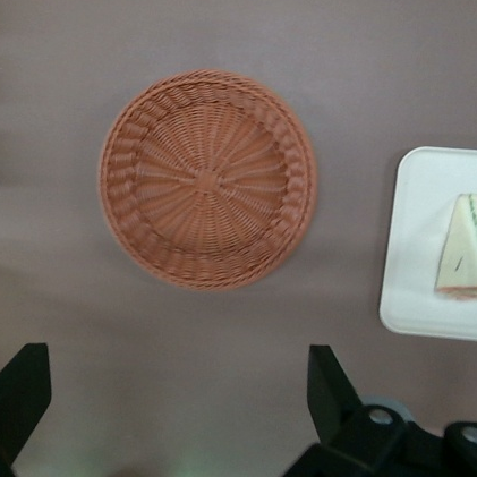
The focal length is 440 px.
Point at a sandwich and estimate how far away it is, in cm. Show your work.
Location: (476, 263)
Opposite edges: (467, 193), (476, 297)
Apparent size = √((476 - 467)² + (297 - 193)²) = 104 px
Real size ≈ 14.2 cm
Depth = focal length · real size / apparent size = 440 · 14.2 / 104 = 60.1 cm
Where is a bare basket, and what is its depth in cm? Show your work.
Location: (207, 178)
Opposite edges: (130, 102), (286, 258)
Apparent size = √((286 - 130)² + (258 - 102)²) = 221 px
Real size ≈ 29.2 cm
Depth = focal length · real size / apparent size = 440 · 29.2 / 221 = 58.1 cm
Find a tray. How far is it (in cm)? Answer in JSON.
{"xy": [420, 238], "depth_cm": 61.5}
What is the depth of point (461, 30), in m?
0.571
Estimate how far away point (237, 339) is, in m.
0.669
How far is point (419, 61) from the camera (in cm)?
58.3
